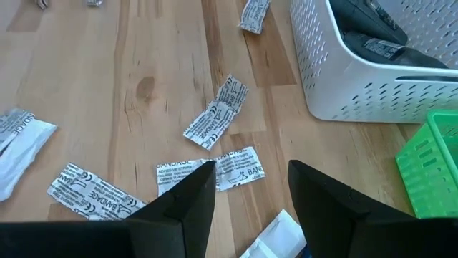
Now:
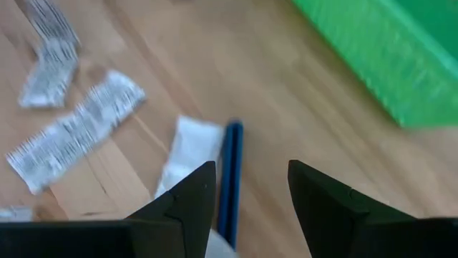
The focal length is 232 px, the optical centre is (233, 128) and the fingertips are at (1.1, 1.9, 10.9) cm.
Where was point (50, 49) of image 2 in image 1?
[219, 107]
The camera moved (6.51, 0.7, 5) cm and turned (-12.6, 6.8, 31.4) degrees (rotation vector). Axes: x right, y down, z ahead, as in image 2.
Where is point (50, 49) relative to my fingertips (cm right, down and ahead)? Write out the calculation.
Match in image 1: (219, 107)
Lens distortion: small
With the camera's turn undone = (219, 107) rotated by (12.6, -6.8, -31.4) degrees = (168, 74)
Parallax in x = 168 - 50 = 118 px
Pixels from centre = 168 - 233 = -65 px
Depth = (focal length * move right - pixels from centre * move ahead) / parallax = (232 * 6.51 - (-65) * 5) / 118 = (1510.32 - (-325)) / 118 = 1835.32 / 118 = 15.6 cm
Right of the camera ≈ -12.5 cm
Down from the camera ≈ -5.4 cm
Offset = (right, down, depth) - fingertips = (-12.5, -5.4, 15.6) - (1.1, 1.9, 10.9) = (-13.6, -7.3, 4.7) cm
Is that point where the fingertips would close? no
